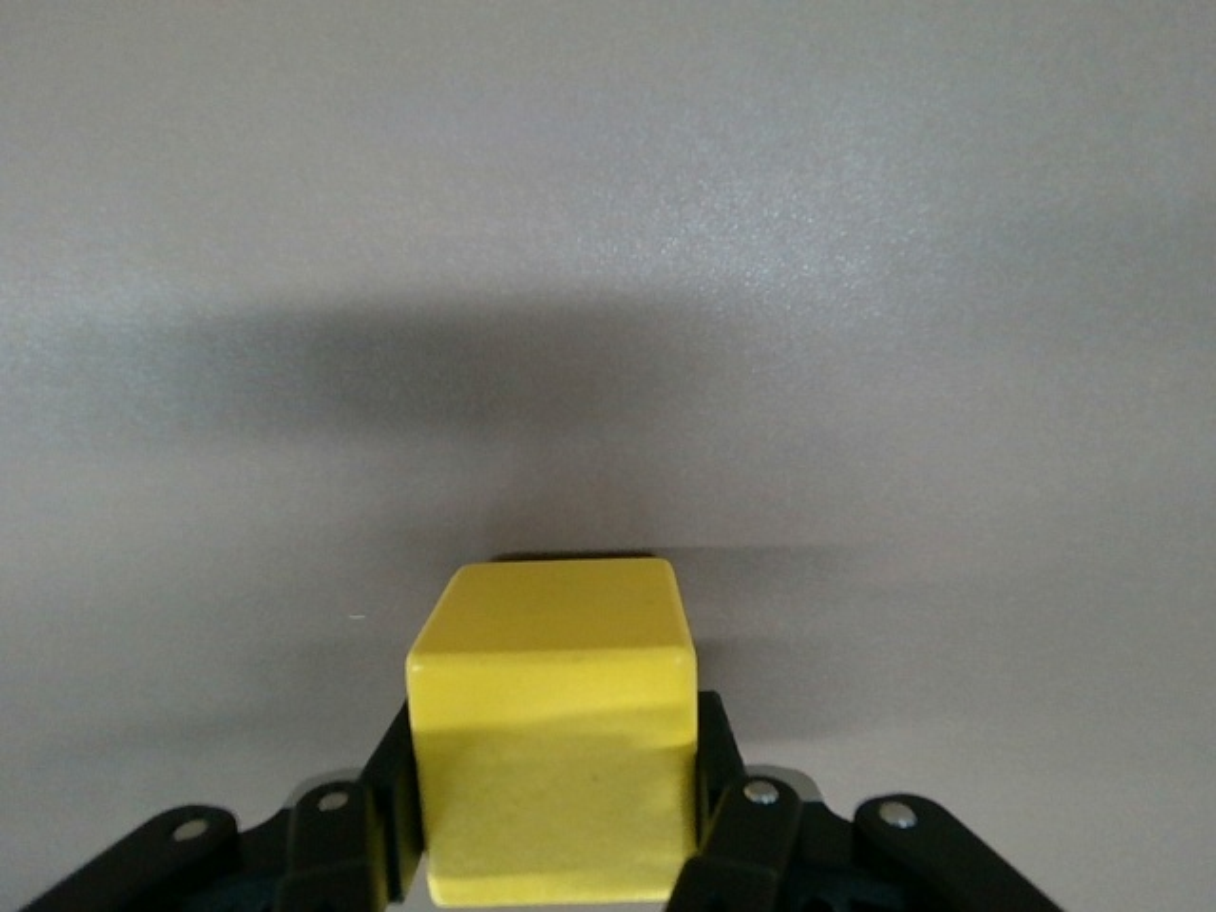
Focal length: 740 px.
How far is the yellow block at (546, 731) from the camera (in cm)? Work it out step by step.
Actual size ≈ 4.8 cm
Edge pixels: (414, 736), (693, 727)
Size in the image = √((693 − 414)² + (736 − 727)²) = 279 px
Distance from the camera = focal length × actual size ÷ size in the image = 740 × 4.8 ÷ 279 = 12.7 cm
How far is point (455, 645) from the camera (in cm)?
12.8
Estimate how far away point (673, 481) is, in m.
0.17
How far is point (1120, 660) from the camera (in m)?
0.17
